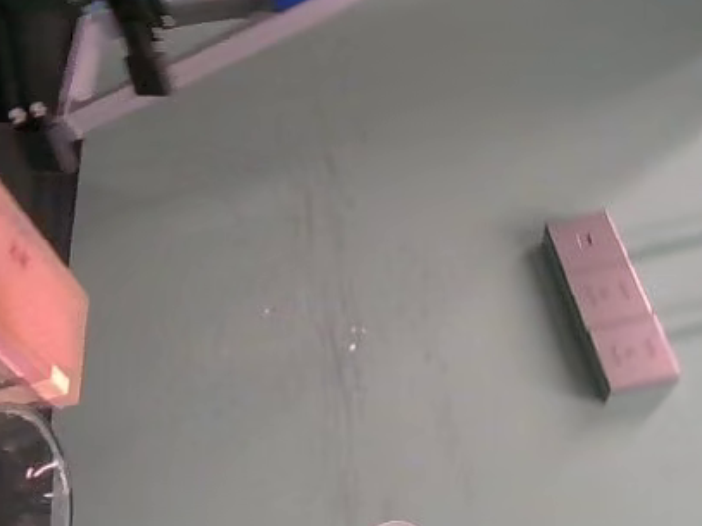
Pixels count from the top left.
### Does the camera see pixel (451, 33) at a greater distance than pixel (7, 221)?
yes

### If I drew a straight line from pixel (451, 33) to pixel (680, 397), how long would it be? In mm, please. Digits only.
731

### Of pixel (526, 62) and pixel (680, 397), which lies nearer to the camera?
pixel (680, 397)

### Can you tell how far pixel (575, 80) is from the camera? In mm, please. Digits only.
1107

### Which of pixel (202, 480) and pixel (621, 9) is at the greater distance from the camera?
pixel (621, 9)

